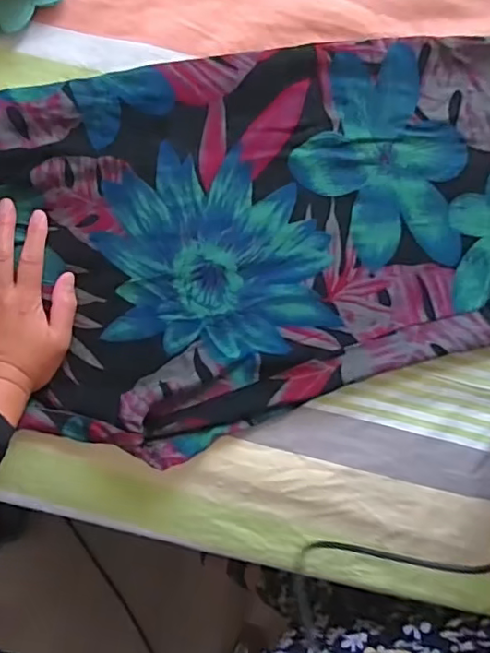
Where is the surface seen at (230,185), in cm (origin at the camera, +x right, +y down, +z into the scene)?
(-1.7, -13.1, 49.2)

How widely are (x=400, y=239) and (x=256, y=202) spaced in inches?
5.08

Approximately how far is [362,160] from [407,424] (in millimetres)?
235

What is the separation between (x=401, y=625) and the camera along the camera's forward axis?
0.598 metres

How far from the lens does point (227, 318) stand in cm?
50.3

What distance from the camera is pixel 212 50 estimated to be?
0.481 m

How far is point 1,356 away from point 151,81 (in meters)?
0.279

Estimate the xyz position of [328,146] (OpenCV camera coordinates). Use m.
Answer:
(0.070, -0.166, 0.500)

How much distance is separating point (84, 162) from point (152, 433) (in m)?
0.247

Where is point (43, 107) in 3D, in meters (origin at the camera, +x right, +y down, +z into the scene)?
(-0.181, -0.199, 0.450)

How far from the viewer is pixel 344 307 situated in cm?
52.1

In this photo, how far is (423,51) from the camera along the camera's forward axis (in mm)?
494

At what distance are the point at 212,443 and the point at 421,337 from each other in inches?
7.94

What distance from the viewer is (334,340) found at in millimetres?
517

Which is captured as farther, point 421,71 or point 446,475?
point 446,475

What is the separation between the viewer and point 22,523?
90.3cm

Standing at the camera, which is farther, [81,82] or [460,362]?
[460,362]

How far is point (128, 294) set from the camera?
490 mm

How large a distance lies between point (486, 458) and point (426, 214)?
216 millimetres

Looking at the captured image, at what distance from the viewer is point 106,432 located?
0.478 m

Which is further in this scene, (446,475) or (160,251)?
(446,475)
